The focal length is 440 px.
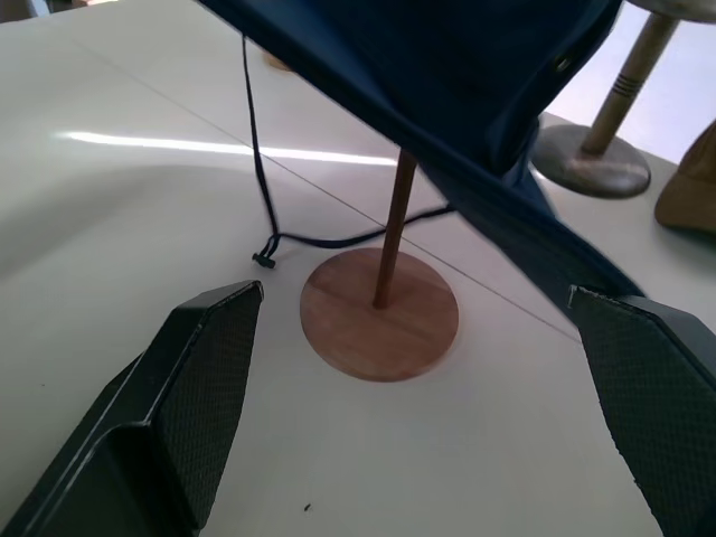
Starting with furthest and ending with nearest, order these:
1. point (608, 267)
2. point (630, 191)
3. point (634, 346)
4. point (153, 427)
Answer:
point (630, 191)
point (608, 267)
point (634, 346)
point (153, 427)

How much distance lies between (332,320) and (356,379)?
0.183 ft

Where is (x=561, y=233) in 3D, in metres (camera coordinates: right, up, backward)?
(0.051, 0.009, -0.108)

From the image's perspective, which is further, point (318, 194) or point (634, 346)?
point (318, 194)

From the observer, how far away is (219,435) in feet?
0.251

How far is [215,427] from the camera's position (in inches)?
2.94

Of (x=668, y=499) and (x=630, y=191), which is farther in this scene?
(x=630, y=191)

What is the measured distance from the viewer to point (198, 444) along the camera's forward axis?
6.8 cm

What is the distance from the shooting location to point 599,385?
9.1cm

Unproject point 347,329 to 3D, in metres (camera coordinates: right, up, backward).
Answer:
(-0.004, -0.051, -0.371)

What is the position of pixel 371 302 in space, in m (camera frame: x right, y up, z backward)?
(0.018, -0.030, -0.391)

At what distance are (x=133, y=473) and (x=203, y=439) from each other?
0.039 ft

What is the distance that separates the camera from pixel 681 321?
0.073 metres

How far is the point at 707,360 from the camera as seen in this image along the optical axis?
6.5 centimetres

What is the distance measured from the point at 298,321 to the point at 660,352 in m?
0.327

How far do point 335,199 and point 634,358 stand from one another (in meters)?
0.427

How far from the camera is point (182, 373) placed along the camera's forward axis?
0.210 feet

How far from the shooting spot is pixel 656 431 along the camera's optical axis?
7.2cm

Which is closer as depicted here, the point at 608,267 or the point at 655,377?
the point at 655,377

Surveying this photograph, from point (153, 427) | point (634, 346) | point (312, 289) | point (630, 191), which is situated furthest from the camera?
point (630, 191)

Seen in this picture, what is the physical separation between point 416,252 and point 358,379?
157 mm

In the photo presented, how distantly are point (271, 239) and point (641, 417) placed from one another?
1.274ft

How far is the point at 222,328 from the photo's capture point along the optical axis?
79 millimetres
